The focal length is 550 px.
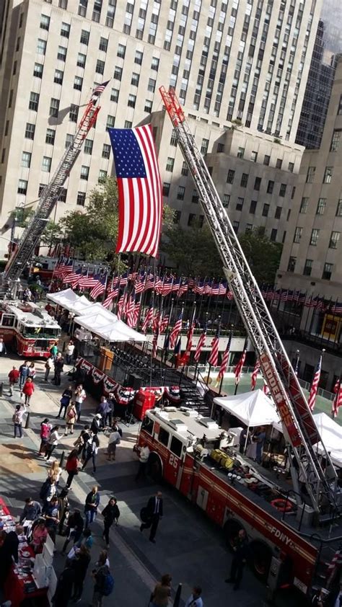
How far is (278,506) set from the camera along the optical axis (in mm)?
14703

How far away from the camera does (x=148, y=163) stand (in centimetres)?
2556

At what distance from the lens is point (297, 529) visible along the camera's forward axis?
44.4 feet

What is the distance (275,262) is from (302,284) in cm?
1035

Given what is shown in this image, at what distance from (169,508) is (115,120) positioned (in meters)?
66.6

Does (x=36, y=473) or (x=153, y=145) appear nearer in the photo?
(x=36, y=473)

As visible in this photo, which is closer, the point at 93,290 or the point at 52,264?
the point at 93,290

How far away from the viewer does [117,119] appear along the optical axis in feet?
247

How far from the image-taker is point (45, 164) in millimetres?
70562

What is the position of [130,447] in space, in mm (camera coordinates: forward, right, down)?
(21578, -1605, 5669)

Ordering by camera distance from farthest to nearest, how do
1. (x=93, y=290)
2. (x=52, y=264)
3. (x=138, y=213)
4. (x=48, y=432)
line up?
(x=52, y=264), (x=93, y=290), (x=138, y=213), (x=48, y=432)

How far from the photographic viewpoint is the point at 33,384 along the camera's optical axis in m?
25.5

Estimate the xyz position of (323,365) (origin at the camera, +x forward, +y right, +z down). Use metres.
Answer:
(44.50, 12.39, 5.01)

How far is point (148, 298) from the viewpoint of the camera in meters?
58.4

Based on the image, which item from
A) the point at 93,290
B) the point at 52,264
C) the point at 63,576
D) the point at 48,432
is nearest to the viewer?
the point at 63,576

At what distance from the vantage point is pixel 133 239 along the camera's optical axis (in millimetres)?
25891

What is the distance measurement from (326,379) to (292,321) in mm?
10251

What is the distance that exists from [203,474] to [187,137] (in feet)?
46.5

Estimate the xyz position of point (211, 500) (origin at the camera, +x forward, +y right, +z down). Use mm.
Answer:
(16156, 1202, 5819)

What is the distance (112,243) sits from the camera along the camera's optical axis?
53.9 metres

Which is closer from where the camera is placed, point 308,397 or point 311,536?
point 311,536

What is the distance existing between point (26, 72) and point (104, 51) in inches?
452

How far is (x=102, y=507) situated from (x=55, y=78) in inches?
2556
